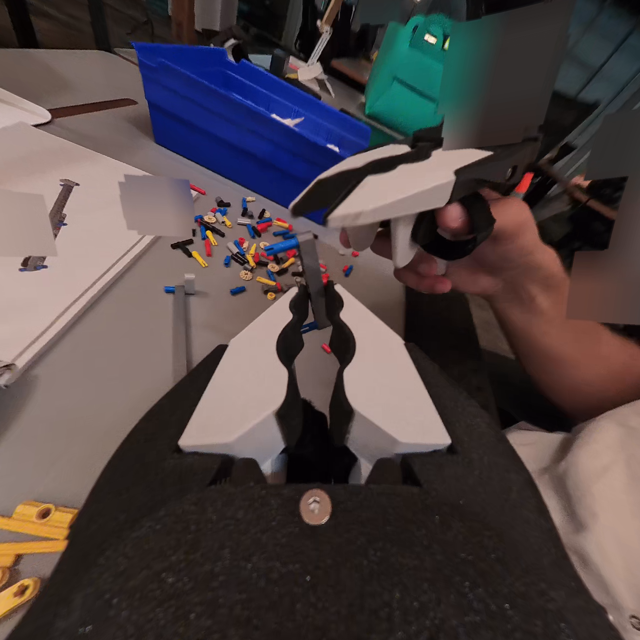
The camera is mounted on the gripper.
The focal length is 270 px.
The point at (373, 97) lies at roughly 1025 mm from the camera.
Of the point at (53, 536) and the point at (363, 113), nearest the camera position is the point at (53, 536).
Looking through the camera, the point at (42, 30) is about 2066 mm away.
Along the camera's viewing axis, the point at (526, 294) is 235 mm out.
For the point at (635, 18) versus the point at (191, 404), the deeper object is the point at (635, 18).
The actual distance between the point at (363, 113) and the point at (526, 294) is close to 1190 mm.
